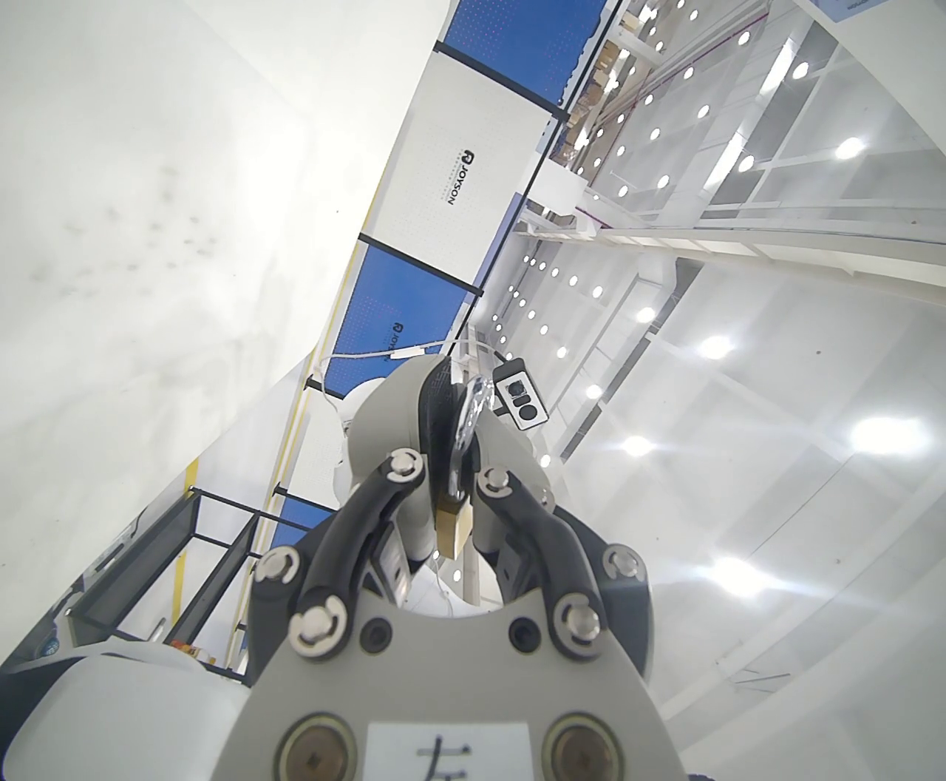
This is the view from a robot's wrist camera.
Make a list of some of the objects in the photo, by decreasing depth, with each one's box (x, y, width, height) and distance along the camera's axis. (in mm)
1. blue partition panel: [326, 246, 141, 150]; 2917 mm
2. white partition panel: [365, 53, 184, 230]; 2365 mm
3. blue partition panel: [444, 0, 161, 105]; 2061 mm
4. black metal rack: [68, 487, 242, 196]; 1242 mm

